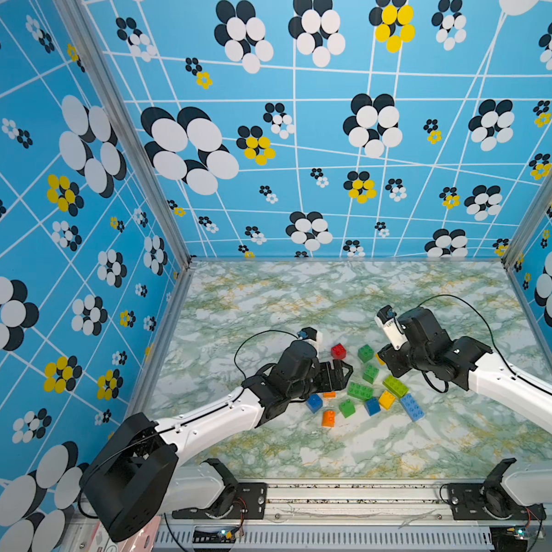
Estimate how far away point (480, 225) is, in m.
1.154
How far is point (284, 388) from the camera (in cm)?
64.7
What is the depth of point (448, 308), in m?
1.091
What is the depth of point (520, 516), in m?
0.727
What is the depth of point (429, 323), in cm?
62.9
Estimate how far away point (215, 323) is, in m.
1.064
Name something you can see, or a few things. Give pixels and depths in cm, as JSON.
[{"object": "yellow lego brick", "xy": [387, 399], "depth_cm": 88.2}, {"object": "small green lego brick", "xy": [347, 407], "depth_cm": 87.2}, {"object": "small orange lego brick", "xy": [328, 419], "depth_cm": 84.6}, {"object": "green square lego brick", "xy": [365, 352], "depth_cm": 95.4}, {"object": "green long lego brick", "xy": [357, 390], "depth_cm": 90.1}, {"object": "small blue lego brick", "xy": [372, 407], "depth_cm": 88.3}]
